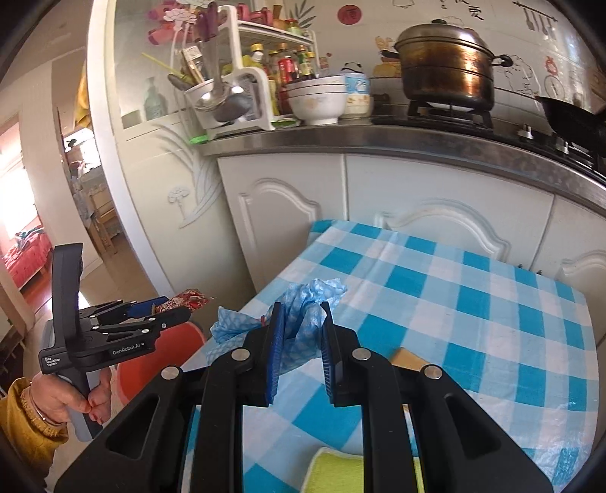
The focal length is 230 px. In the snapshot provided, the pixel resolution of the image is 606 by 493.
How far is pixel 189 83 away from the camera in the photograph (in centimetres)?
39.5

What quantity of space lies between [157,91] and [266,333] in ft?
2.46

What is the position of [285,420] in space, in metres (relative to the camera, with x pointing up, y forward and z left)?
(-0.166, 0.185, 0.019)

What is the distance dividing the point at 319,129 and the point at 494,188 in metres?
0.33

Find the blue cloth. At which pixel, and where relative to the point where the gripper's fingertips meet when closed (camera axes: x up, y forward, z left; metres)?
(303, 303), offset (0.008, -0.004, 0.002)

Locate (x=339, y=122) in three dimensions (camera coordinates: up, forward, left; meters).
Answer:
(0.256, 0.412, -0.070)

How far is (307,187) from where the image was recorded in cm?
50.2

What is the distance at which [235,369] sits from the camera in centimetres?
6.6

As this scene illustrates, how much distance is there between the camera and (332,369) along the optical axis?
0.229ft

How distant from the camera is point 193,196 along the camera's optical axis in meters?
0.68

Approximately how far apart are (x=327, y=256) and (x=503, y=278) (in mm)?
322

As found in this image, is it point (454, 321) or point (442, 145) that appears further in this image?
point (442, 145)

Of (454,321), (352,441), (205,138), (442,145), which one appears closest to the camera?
(352,441)

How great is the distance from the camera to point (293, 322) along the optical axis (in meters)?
0.12

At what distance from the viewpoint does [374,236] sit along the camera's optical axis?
1.418 ft

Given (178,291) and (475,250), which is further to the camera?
(178,291)

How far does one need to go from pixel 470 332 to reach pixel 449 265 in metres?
0.14

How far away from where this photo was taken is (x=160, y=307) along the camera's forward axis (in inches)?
9.05
